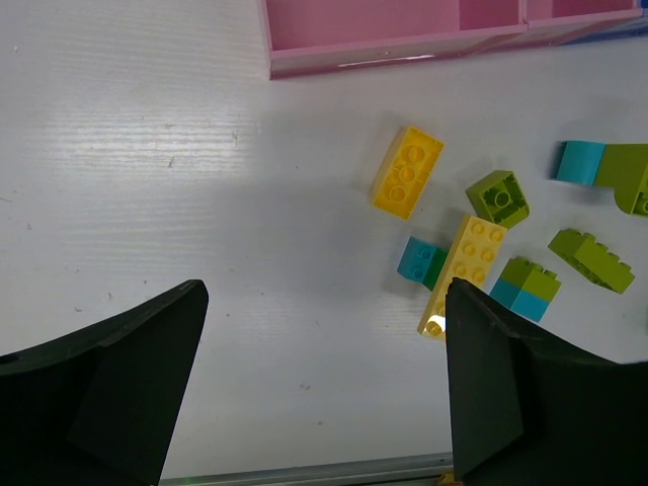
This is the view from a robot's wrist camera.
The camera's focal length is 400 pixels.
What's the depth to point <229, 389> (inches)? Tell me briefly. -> Depth: 13.2 inches.
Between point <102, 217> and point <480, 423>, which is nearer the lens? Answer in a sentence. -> That's point <480, 423>.
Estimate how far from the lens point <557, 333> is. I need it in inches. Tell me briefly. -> 14.6 inches.
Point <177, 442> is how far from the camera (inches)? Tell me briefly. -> Roughly 13.3 inches from the viewpoint.
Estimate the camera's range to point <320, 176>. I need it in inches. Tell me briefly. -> Somewhere near 11.9 inches.
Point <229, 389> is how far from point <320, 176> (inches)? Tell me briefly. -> Around 7.6 inches, point to point.
